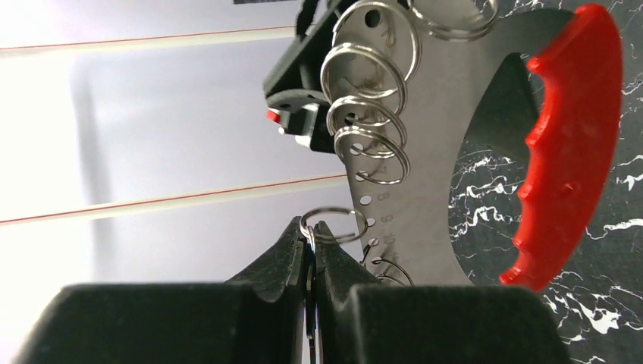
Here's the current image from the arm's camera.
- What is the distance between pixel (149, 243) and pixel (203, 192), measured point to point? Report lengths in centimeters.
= 15
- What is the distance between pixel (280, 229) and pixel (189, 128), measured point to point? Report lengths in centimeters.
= 32
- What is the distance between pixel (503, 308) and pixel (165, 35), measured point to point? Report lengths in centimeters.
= 97
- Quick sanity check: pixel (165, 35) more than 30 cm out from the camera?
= yes
